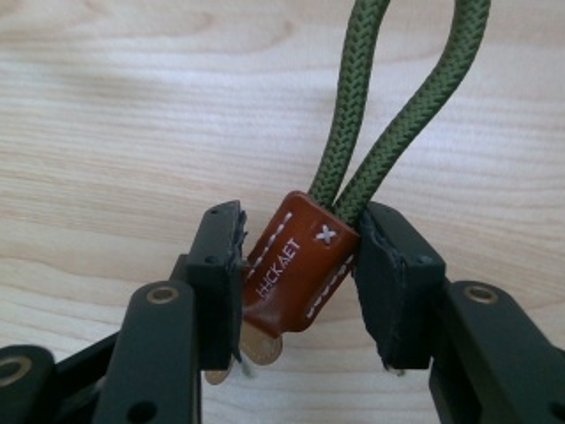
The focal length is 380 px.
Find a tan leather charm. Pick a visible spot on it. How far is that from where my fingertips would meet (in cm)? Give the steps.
Where the fingertips would meet: at (297, 241), depth ≈ 11.2 cm
Tan leather charm: at (301, 258), depth ≈ 9.0 cm
Ahead = object depth - fingertip depth = 9.0 - 11.2 = -2.2 cm
Right of the fingertips ≈ -0.1 cm
Down from the fingertips ≈ 0.3 cm
Distance = sqrt(ahead^2 + right^2 + down^2) = sqrt((-2.2)^2 + (-0.1)^2 + 0.3^2) = 2.2 cm
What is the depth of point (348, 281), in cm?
16.0
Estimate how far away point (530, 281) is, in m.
0.155
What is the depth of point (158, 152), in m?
0.162
